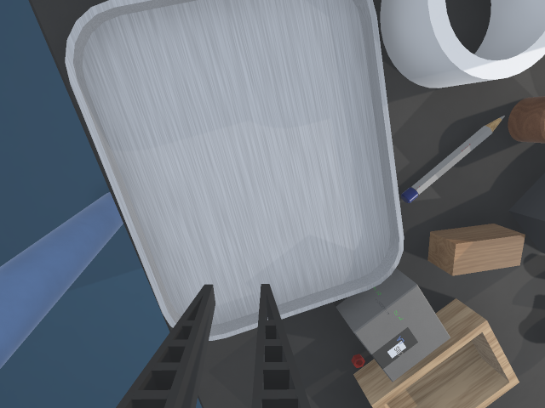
Pick the nearer of the point at <397, 9> and the cylinder @ <528, 120>. Answer in a sentence.
The closer one is the point at <397, 9>.
What is the depth value of the point at <354, 31>? No need to be exact. Tell me briefly.
Roughly 21cm from the viewpoint.
Please identify which of the nut @ <359, 362> and the point at <12, 313> is nearest the camera. Tell me briefly.
Looks like the nut @ <359, 362>.
Straight-line distance, the nut @ <359, 362> to the cylinder @ <528, 120>? No need to be exact. Tell me briefly.
Around 24cm.
Camera-to-tray @ <243, 148> range? No need to be exact. Tell me briefly.
Estimated at 21cm.
